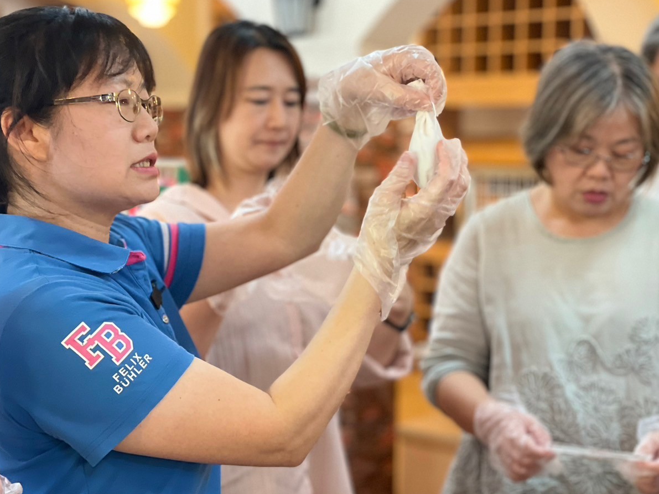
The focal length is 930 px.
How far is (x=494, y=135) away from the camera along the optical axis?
5554 mm

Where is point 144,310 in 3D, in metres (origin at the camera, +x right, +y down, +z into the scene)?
(-0.24, 0.08, 1.20)

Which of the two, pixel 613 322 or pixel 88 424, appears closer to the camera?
pixel 88 424

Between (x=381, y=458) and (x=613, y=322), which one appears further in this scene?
(x=381, y=458)

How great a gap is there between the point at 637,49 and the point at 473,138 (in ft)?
4.87

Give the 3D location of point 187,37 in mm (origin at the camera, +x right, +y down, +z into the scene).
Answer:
(-875, -1288, 5741)

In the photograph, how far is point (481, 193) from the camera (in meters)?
5.39

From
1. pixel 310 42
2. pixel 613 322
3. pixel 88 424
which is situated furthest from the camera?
pixel 310 42

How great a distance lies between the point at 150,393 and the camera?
1036mm

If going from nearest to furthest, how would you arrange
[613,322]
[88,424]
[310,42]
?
[88,424] → [613,322] → [310,42]

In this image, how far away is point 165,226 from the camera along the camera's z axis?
4.80 feet

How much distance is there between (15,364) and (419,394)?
12.5 ft

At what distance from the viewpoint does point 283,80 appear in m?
2.03

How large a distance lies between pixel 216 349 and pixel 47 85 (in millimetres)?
872

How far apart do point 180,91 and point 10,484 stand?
5.00 metres

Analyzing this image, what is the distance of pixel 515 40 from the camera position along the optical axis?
5080 millimetres

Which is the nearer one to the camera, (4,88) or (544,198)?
(4,88)

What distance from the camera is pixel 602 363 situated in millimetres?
1865

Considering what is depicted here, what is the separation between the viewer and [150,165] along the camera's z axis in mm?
1224

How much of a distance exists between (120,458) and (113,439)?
65mm

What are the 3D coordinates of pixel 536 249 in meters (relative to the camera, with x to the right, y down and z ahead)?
(0.43, 0.01, 1.95)

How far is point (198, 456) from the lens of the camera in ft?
3.49

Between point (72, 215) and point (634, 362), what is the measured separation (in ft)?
3.86
